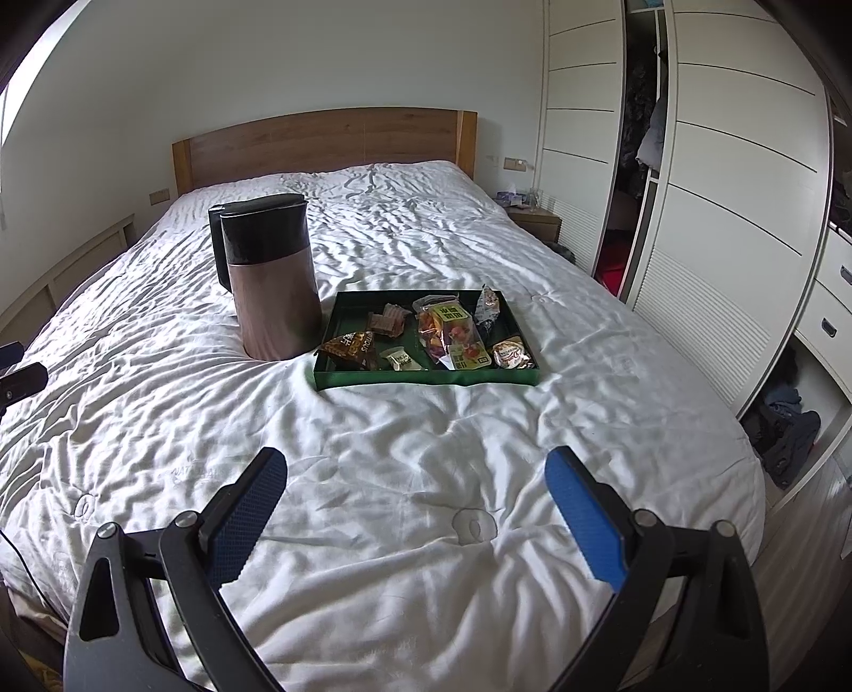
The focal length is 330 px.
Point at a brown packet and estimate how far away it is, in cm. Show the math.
Location: (353, 349)
Edges: (318, 350), (375, 350)
Span in pixels = 375 - 318 = 57 px
Real span ~ 7.8 cm
Depth = focal length * real span / span in pixels = 330 * 7.8 / 57 = 45.2 cm
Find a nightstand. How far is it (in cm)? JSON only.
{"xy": [542, 224], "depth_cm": 175.4}
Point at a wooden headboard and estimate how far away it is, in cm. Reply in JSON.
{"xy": [320, 140], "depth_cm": 150.5}
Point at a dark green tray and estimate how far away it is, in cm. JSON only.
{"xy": [350, 311], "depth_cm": 57.7}
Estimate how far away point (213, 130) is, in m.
1.325
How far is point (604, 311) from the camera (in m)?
0.569
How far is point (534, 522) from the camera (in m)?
0.277
